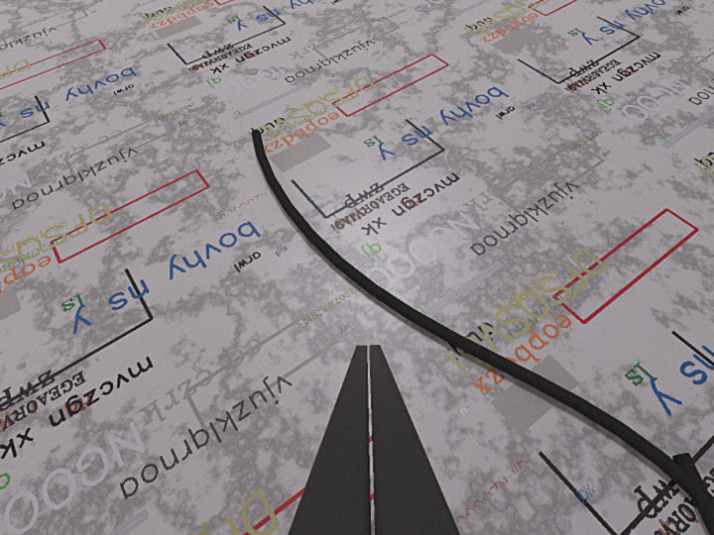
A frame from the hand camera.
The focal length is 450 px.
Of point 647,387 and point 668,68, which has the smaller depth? point 647,387
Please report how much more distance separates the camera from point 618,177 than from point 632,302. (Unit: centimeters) 5.0 centimeters
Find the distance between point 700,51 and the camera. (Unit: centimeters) 36.9 centimeters
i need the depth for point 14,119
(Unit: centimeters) 36.4 centimeters
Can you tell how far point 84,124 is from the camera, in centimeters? 35.6 centimeters
